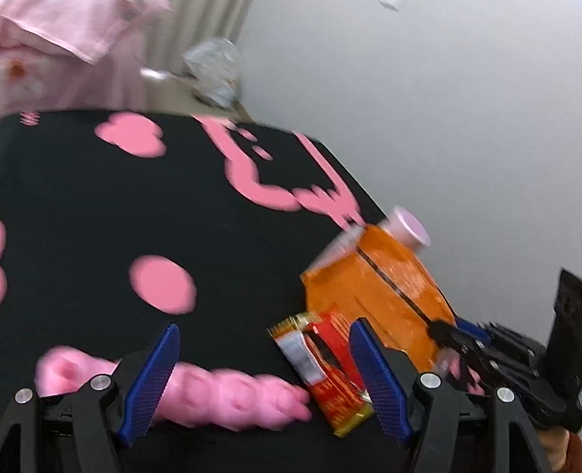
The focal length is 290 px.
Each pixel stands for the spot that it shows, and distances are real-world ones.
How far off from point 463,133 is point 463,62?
0.686 ft

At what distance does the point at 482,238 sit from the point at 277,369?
639 mm

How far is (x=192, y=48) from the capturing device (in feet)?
5.50

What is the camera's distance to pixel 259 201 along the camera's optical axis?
11.73 inches

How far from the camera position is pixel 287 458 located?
0.446 feet

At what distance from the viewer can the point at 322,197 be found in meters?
0.37

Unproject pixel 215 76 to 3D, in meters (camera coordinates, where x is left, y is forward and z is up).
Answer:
(0.423, 1.468, 0.959)

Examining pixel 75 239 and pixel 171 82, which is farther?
pixel 171 82

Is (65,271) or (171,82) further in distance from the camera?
(171,82)

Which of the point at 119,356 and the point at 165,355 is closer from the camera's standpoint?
the point at 165,355

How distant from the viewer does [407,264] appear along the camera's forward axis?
22.8 cm

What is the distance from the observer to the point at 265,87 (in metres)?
1.41

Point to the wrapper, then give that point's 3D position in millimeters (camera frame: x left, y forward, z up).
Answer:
[322,372], at (-22, 170, -87)

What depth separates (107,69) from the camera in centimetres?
27.5

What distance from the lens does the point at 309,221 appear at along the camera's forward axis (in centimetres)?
32.1

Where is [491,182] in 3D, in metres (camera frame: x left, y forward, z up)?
(-0.487, 0.558, 0.137)

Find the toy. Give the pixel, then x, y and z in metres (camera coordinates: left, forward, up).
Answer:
(229, 397), at (0.030, 0.127, -0.082)

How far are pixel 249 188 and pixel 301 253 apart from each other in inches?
3.64

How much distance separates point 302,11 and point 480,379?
5.017 feet
